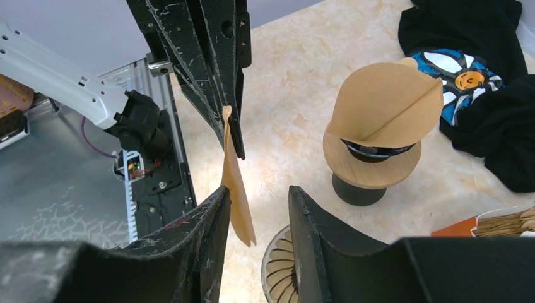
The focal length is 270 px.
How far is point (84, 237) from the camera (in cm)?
51.6
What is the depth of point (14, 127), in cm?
68.2
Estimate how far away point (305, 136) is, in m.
0.54
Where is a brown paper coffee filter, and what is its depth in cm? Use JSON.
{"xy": [388, 100], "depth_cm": 30.6}
